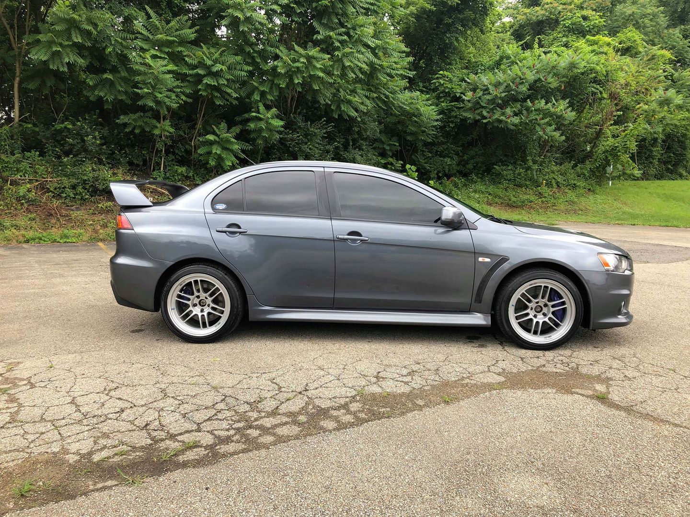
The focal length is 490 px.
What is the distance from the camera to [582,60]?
60.4 ft

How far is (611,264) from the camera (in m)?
4.38

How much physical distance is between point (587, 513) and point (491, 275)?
2.39m

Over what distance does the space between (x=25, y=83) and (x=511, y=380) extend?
13.2 m

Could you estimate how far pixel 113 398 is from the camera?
326cm

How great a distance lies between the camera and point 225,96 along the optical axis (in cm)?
1241

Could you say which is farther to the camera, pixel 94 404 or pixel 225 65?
pixel 225 65

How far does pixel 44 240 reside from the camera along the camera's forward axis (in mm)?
10148

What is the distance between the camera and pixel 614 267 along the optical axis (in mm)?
4375

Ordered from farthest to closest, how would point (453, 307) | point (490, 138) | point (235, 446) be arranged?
point (490, 138) > point (453, 307) > point (235, 446)

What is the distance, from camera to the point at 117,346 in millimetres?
4289

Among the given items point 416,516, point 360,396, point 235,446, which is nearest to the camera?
point 416,516

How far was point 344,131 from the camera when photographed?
17.0 m

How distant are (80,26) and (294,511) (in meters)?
11.8

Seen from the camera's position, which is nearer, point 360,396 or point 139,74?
point 360,396

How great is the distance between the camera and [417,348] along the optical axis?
14.3 feet

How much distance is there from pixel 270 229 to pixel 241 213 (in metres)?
0.33

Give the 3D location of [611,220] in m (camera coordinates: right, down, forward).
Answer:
(9.48, -1.34, 17.30)

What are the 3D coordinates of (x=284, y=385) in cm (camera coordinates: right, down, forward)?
(-44, 92, 353)

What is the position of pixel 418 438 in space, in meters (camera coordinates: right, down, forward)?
(0.43, 1.06, 2.85)

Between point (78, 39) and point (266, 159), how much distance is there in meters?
5.71

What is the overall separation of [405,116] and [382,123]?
0.89m

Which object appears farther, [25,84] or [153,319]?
[25,84]
